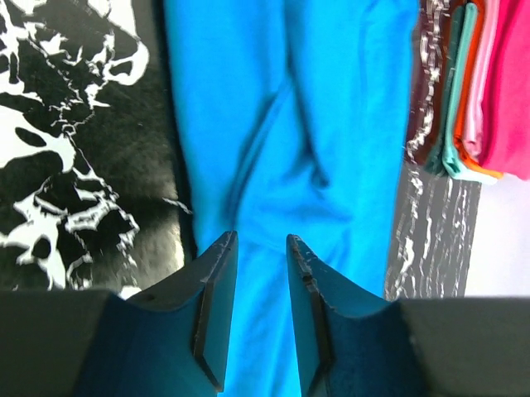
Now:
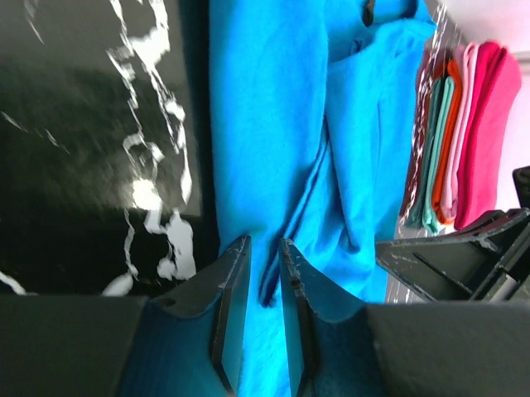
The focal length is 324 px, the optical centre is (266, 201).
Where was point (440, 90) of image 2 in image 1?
[460, 17]
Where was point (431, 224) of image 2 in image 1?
[452, 164]
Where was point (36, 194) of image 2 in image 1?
out of view
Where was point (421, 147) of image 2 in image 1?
[436, 70]
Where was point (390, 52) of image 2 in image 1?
out of view
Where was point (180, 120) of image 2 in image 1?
out of view
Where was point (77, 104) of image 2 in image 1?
out of view
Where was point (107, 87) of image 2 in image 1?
out of view
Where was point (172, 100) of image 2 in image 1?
out of view
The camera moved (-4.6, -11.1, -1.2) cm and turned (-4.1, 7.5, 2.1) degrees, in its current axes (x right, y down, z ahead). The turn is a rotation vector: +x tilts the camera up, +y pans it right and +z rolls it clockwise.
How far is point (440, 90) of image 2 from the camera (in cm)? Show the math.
Same point in image 1: (460, 17)
Lens distortion: small
Without the rotation = (460, 17) rotated by (4.1, -7.5, -2.1) degrees = (406, -8)
Parallax in y = -8 - 90 = -98 px
Pixels from centre = -8 - 201 = -209 px
Depth = (focal length × move down - pixels from centre × move ahead) / parallax = (324 × (-11.1) - (-209) × (-1.2)) / (-98) = (-3596.4 - 250.8) / (-98) = -3847.2 / (-98) = 39.3 cm
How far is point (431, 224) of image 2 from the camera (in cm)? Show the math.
Same point in image 1: (452, 164)
Lens distortion: small
Without the rotation = (452, 164) rotated by (4.1, -7.5, -2.1) degrees = (399, 138)
Parallax in y = 138 - 224 = -86 px
Pixels from centre = 138 - 201 = -63 px
Depth = (focal length × move down - pixels from centre × move ahead) / parallax = (324 × (-11.1) - (-63) × (-1.2)) / (-86) = (-3596.4 - 75.6) / (-86) = -3672 / (-86) = 42.7 cm
